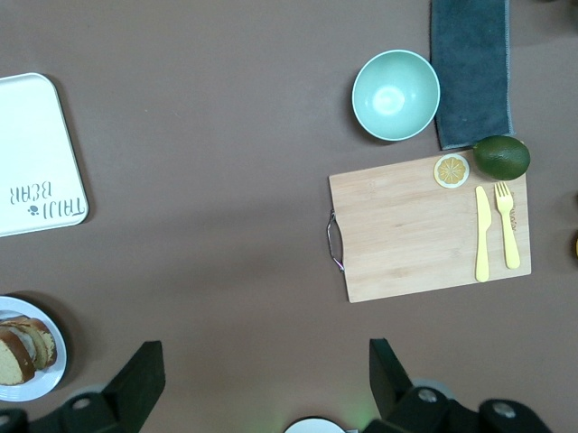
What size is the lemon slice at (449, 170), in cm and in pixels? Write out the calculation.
Physical size ≈ 5.9 cm
Opposite edges: (433, 170), (469, 170)
Size in the image = 469 − 433 = 36 px
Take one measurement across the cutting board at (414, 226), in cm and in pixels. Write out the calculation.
Physical size ≈ 32.3 cm
Opposite edges: (342, 238), (526, 208)
Size in the image = √((526 − 342)² + (238 − 208)²) = 186 px
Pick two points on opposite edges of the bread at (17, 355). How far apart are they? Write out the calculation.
Physical size ≈ 8.2 cm
Opposite edges: (17, 336), (17, 383)
Size in the image = 383 − 336 = 47 px
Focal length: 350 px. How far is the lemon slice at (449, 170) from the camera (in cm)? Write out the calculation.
Depth = focal length × physical size / size in the image = 350 × 5.9 / 36 = 57.4 cm
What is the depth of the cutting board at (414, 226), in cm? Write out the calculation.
Depth = focal length × physical size / size in the image = 350 × 32.3 / 186 = 60.8 cm
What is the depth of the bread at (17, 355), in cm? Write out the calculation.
Depth = focal length × physical size / size in the image = 350 × 8.2 / 47 = 61.1 cm
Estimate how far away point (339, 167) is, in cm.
60.4
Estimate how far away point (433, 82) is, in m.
0.532
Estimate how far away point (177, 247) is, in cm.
64.1
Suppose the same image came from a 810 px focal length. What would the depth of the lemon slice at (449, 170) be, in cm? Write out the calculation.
Depth = focal length × physical size / size in the image = 810 × 5.9 / 36 = 132.8 cm
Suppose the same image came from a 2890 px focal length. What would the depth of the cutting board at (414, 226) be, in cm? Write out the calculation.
Depth = focal length × physical size / size in the image = 2890 × 32.3 / 186 = 501.9 cm
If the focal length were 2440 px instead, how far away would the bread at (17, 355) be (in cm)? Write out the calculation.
Depth = focal length × physical size / size in the image = 2440 × 8.2 / 47 = 425.7 cm
